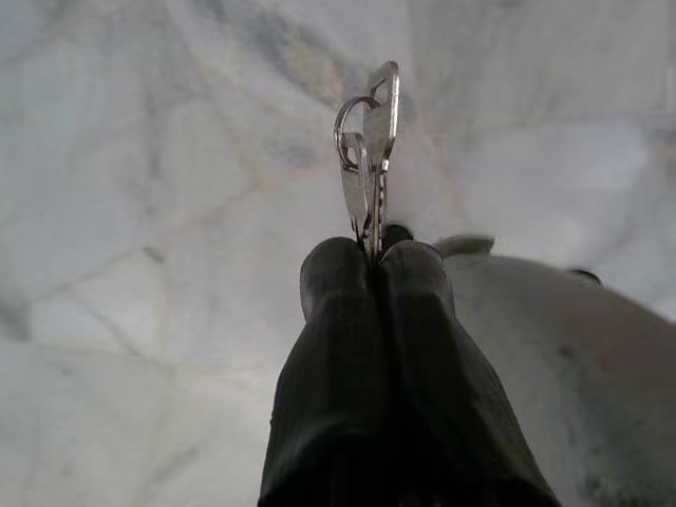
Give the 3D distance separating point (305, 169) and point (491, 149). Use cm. Point (305, 169) and point (491, 149) are 27.4 centimetres apart.
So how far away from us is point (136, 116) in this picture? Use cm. Point (136, 116) appears at a camera distance of 64.8 centimetres.
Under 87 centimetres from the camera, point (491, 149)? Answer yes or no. yes
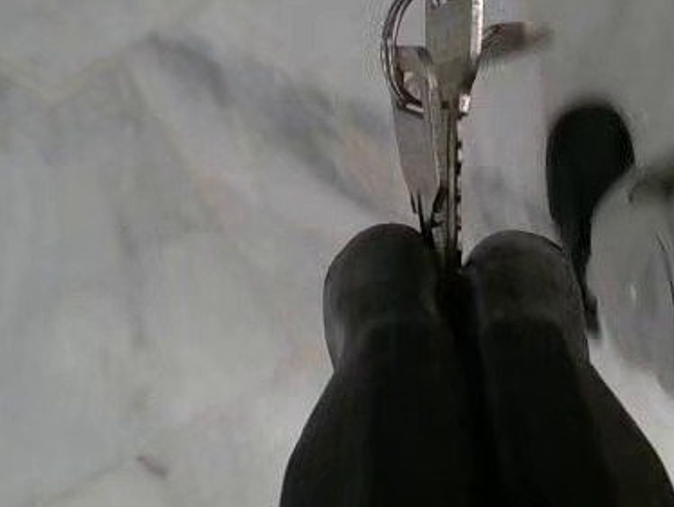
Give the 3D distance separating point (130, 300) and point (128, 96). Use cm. Point (130, 300) and point (128, 96) are 18.6 centimetres apart.
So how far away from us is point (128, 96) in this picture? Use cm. Point (128, 96) appears at a camera distance of 66.0 centimetres.
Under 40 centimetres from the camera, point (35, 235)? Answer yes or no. no
